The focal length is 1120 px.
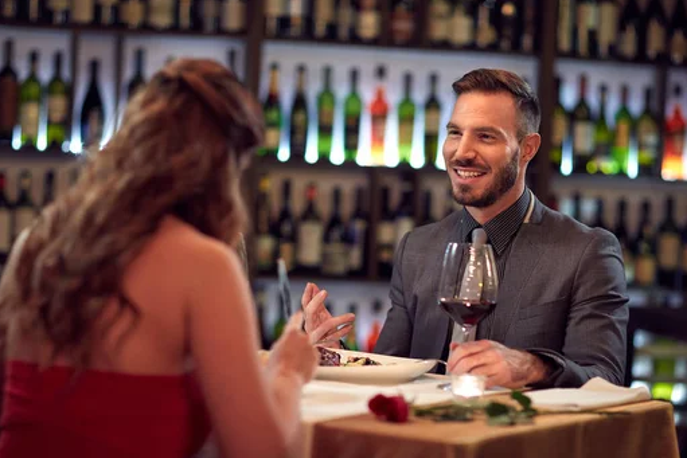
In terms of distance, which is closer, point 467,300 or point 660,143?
point 467,300

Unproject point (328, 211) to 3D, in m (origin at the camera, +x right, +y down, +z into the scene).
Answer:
(-0.06, -0.07, 4.29)

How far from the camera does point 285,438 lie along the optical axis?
1.32 meters

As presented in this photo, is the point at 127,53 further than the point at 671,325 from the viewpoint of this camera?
Yes

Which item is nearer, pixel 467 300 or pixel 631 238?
pixel 467 300

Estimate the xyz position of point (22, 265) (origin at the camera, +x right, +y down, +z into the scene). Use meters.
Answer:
(-0.40, 0.04, 1.38)

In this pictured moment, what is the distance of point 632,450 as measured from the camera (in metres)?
1.71

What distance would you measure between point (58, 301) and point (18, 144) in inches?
114

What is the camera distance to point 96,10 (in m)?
4.05

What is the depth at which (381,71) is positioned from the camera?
13.8 ft

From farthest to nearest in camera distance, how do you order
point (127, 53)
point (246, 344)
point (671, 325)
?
point (127, 53) > point (671, 325) > point (246, 344)

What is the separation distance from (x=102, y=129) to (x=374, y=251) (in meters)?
1.09

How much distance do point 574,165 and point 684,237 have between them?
2.01 ft

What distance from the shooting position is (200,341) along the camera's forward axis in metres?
1.28

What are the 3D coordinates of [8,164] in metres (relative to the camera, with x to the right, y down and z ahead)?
(-1.25, -0.24, 4.17)

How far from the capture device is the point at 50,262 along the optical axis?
132cm

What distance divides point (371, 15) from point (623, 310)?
2.10 meters

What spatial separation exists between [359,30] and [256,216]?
0.78 metres

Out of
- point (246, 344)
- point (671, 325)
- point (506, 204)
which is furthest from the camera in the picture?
point (671, 325)

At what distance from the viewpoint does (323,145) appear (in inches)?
166

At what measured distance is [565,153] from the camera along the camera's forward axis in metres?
4.30

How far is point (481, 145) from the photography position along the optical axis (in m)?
2.39

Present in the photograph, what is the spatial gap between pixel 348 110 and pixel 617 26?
1.13 m
